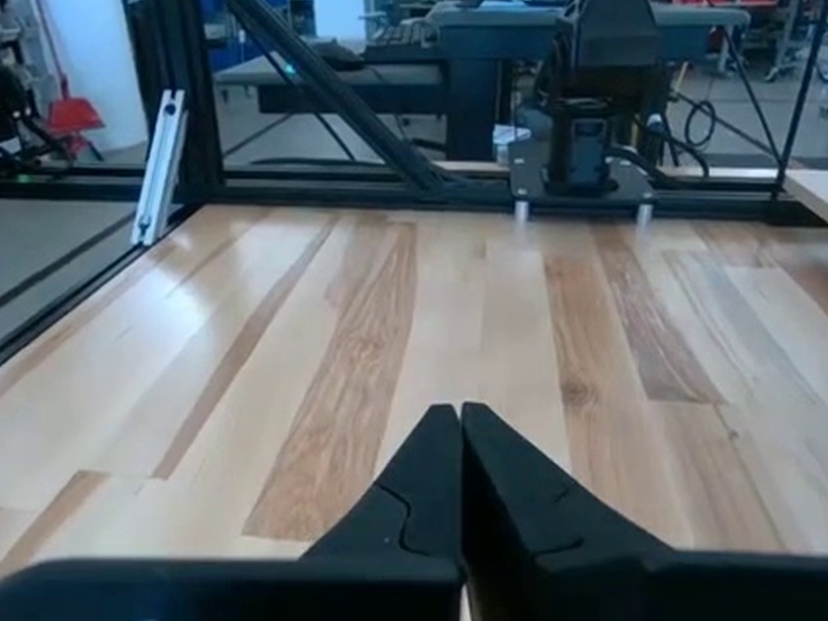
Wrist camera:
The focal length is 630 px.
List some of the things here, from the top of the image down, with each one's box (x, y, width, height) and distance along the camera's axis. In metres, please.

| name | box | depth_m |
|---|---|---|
| red dustpan | [49, 76, 56, 58] | 3.755 |
| silver metal bracket | [131, 90, 56, 157] | 0.549 |

